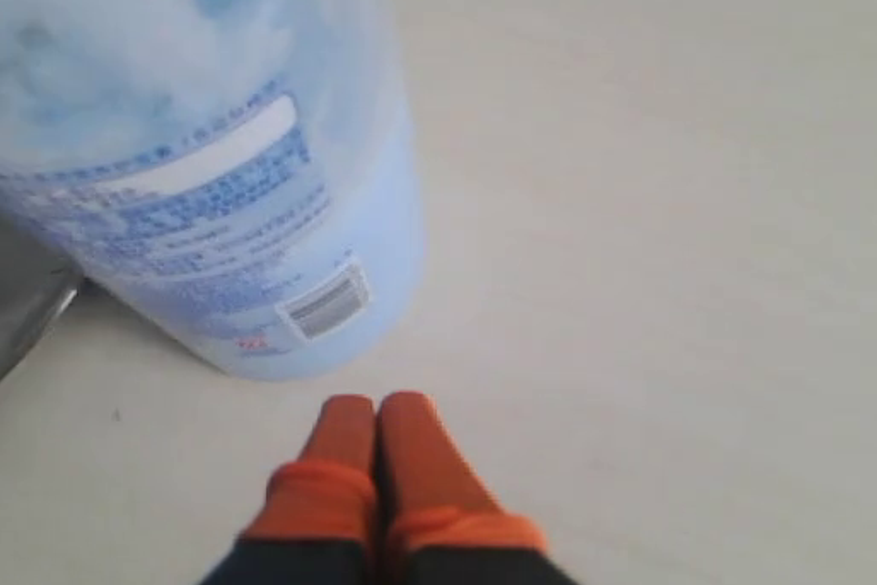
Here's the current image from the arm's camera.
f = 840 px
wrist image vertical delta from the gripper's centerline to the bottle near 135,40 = Up: 2.3 inches.
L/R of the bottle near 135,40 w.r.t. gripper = Left.
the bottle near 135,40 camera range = 4.1 inches.
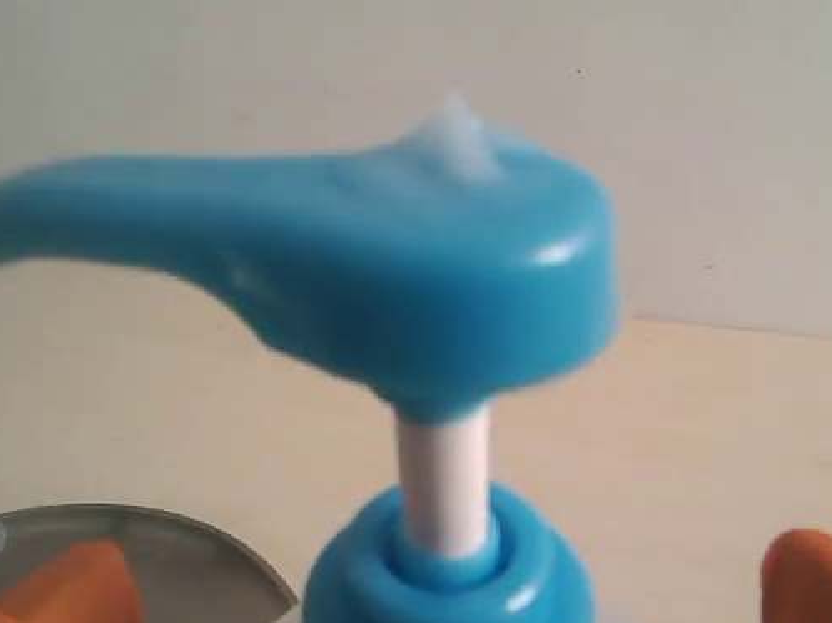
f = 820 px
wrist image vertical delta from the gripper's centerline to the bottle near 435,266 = Up: 2.3 inches.
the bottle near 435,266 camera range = 2.4 inches.
